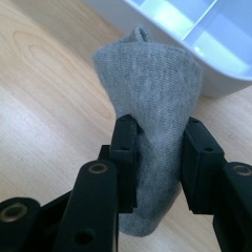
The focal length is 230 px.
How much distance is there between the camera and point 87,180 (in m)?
0.06

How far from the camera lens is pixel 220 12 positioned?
0.674 ft

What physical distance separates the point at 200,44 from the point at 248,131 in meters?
0.09

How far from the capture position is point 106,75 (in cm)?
8.8

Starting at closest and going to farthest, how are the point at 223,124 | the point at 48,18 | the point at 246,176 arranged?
the point at 246,176 < the point at 223,124 < the point at 48,18

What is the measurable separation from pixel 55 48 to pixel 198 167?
192 millimetres

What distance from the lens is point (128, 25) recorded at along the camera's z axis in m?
0.18

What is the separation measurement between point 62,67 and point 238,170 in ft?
0.62

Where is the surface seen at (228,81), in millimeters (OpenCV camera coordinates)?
(63, -28, 138)

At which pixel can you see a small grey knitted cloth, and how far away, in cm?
(150,83), 7.2 cm

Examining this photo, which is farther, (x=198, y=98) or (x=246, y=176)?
(x=198, y=98)

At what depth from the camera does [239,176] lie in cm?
6.4

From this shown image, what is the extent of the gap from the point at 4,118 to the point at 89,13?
12.7 centimetres

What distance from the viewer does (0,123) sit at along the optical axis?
21.9 cm

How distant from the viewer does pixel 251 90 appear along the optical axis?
200 mm

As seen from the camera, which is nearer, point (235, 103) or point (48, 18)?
point (235, 103)

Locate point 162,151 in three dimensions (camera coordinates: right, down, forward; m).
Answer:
(0.013, 0.009, 0.081)

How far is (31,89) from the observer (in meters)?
0.22
